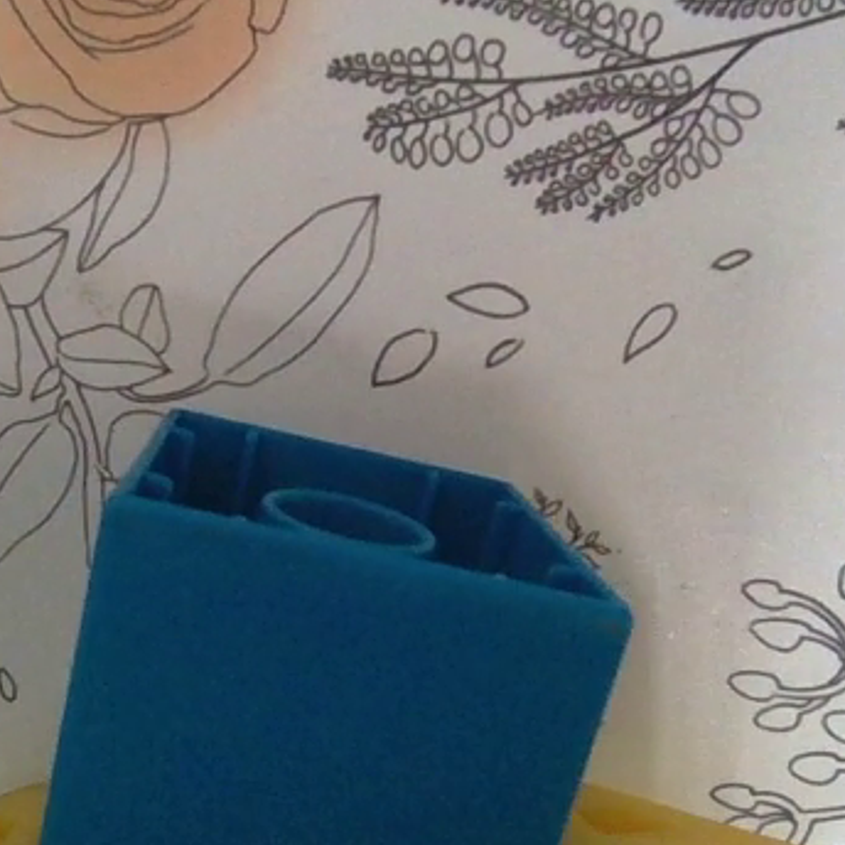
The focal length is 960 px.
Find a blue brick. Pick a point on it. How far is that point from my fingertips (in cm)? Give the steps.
Where the fingertips would meet: at (296, 826), depth ≈ 9.3 cm
Blue brick: at (327, 708), depth ≈ 5.8 cm
Forward = object depth - fingertip depth = 5.8 - 9.3 = -3.5 cm
Right of the fingertips ≈ 0.1 cm
Down from the fingertips ≈ -2.1 cm
Straight-line distance = √(forward² + right² + down²) = √((-3.5)² + 0.1² + (-2.1)²) = 4.1 cm
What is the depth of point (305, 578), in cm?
5.7
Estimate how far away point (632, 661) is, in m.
0.090
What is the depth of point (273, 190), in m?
0.081
